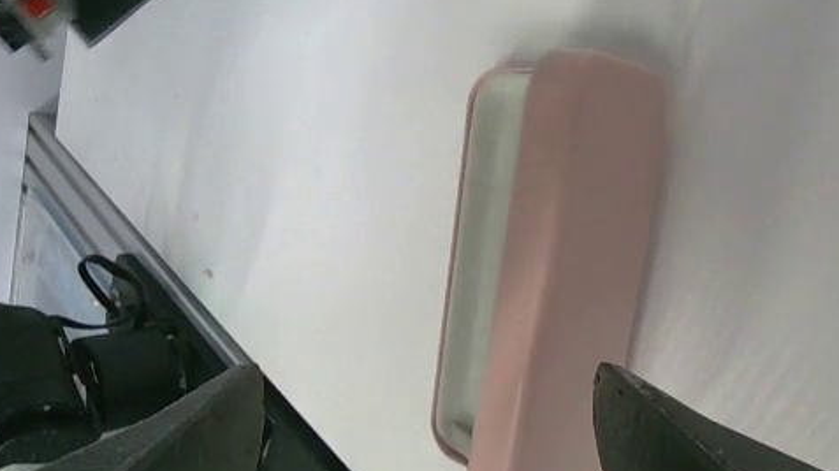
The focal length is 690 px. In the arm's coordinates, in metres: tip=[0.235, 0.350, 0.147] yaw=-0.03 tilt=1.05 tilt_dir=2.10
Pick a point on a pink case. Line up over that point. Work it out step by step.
Pink case: at (590, 153)
Where the gripper would land: (552, 356)
Error right in the image ≈ 0.010 m
Error up in the image ≈ 0.053 m
Image right, in the arm's axes = (cos(yaw), sin(yaw)) = (cos(-0.03), sin(-0.03)) = (1.000, -0.030)
Image up, in the arm's axes = (-sin(yaw), cos(yaw)) = (0.030, 1.000)
Move = error right × image right + error up × image up = 0.010 × (1.000, -0.030) + 0.053 × (0.030, 1.000) = (0.012, 0.053) m
Target = tip + move = (0.235, 0.350) + (0.012, 0.053) = (0.247, 0.403) m
Length of the move = √(0.012² + 0.053²) = 0.054 m
Lined up to begin with (within 0.02 m)? 0.054 ≥ 0.02, so no
